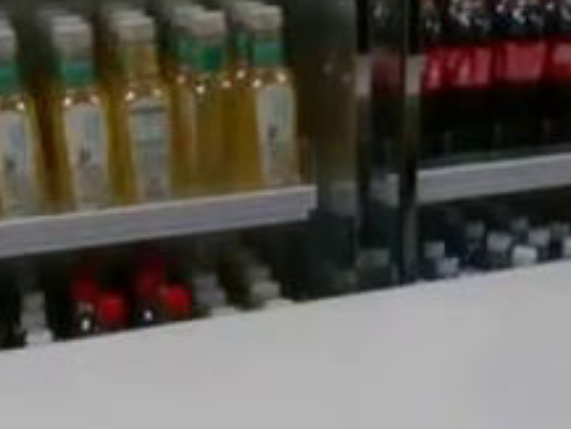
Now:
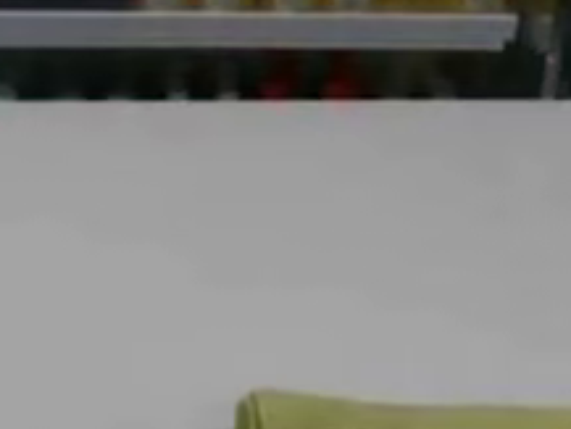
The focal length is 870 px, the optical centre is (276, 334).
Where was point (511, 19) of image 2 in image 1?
[311, 190]
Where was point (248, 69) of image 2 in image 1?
[49, 265]
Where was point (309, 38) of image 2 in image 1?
[117, 232]
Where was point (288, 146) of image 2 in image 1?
[187, 382]
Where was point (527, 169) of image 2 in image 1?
[443, 367]
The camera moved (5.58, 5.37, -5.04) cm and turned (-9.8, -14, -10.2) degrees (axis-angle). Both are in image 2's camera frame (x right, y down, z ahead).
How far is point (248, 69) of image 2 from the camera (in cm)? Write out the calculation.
Same point in image 1: (49, 265)
Lens distortion: small
Corrected for the turn = (49, 265) rotated by (9.8, 14, 10.2) degrees = (291, 96)
Disparity in x = 291 − 248 = 43 px
Pixels from centre = 291 − 276 = 15 px
Depth = (focal length × move right − pixels from centre × move ahead) / disparity = (870 × 5.58 − 15 × (-5.04)) / 43 = (4854.6 − (-75.6)) / 43 = 4930.2 / 43 = 114.7 cm
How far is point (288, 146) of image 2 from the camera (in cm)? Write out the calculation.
Same point in image 1: (187, 382)
Lens distortion: small
Corrected for the turn = (187, 382) rotated by (9.8, 14, 10.2) degrees = (406, 235)
Disparity in x = 406 − 288 = 118 px
Pixels from centre = 406 − 276 = 130 px
Depth = (focal length × move right − pixels from centre × move ahead) / disparity = (870 × 5.58 − 130 × (-5.04)) / 118 = (4854.6 − (-655.2)) / 118 = 5509.8 / 118 = 46.7 cm
